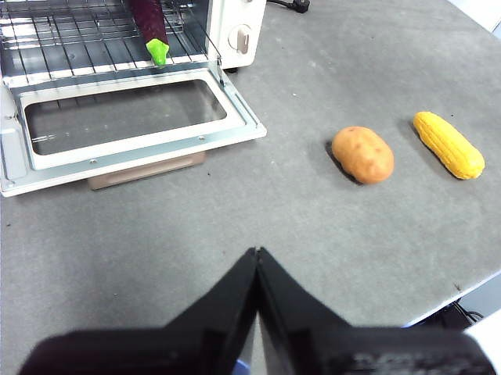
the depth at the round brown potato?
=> 455 millimeters.
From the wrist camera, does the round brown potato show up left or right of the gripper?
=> Right.
